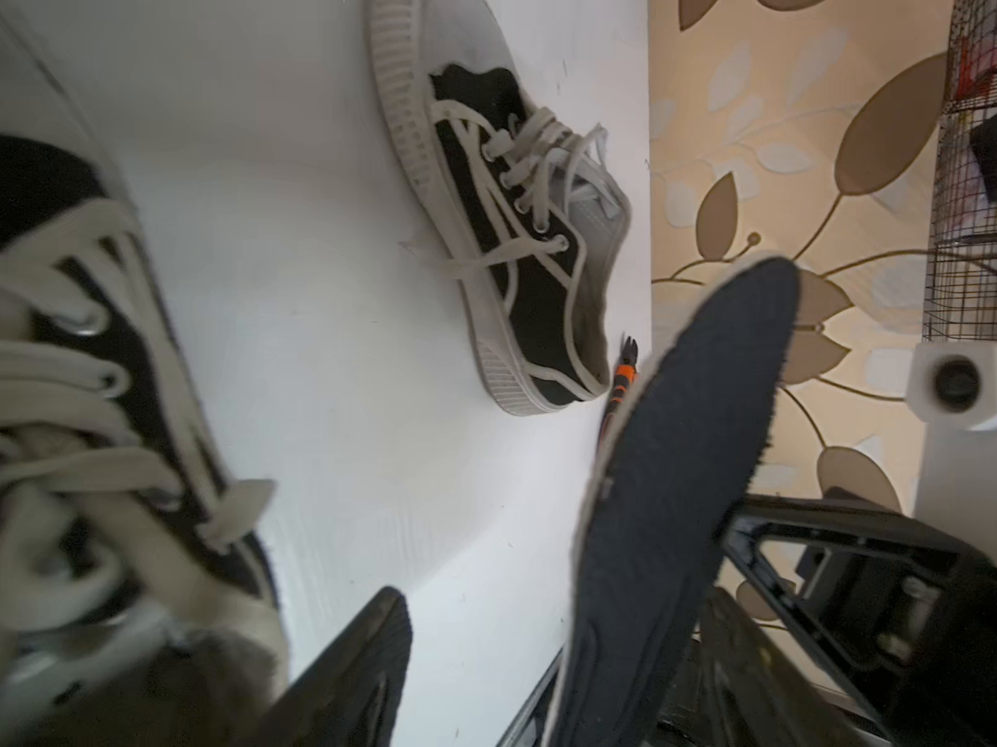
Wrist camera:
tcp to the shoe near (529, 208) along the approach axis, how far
~18.1 centimetres.

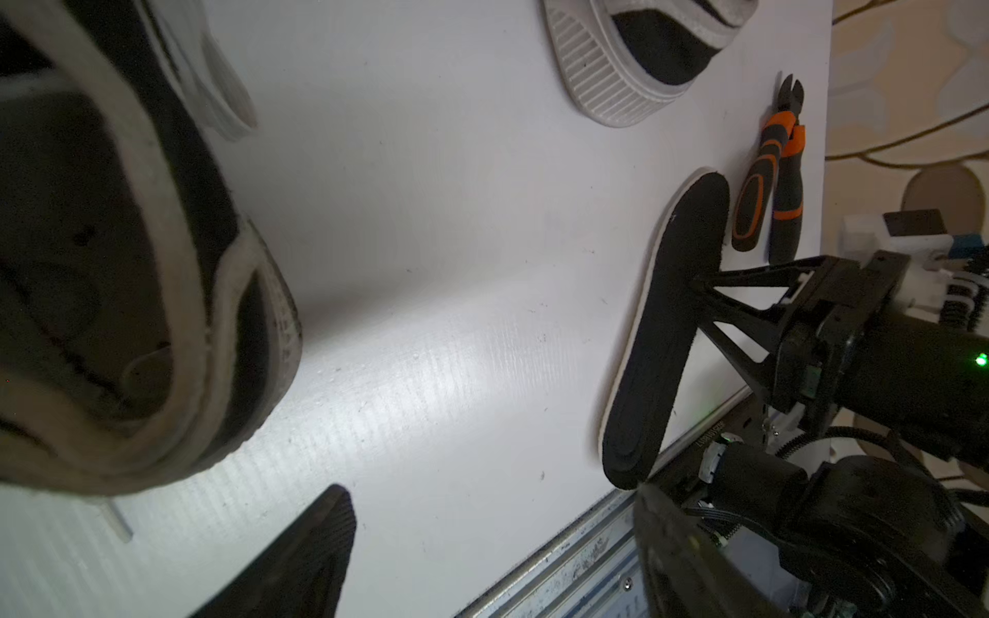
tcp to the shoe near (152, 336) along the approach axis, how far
~3.2 centimetres.

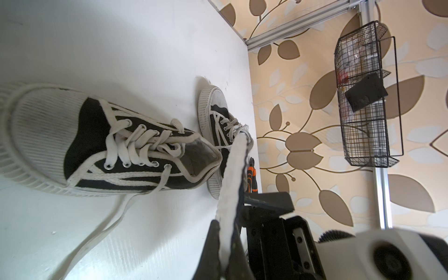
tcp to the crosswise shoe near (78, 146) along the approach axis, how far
~5.9 centimetres.

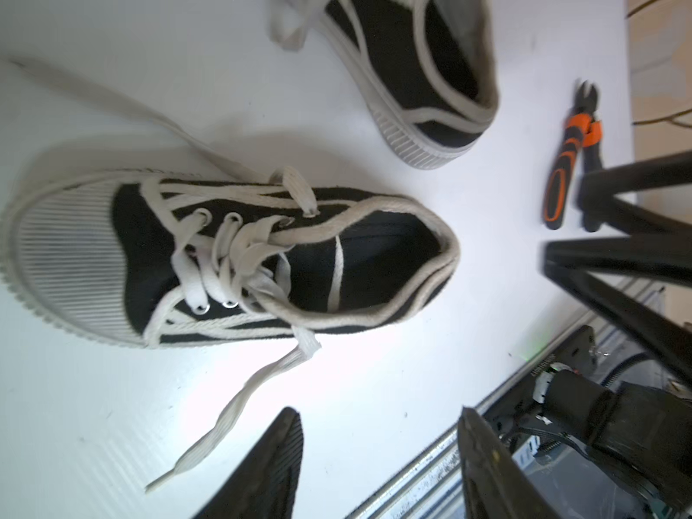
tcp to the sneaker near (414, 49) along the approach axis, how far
~12.0 centimetres.

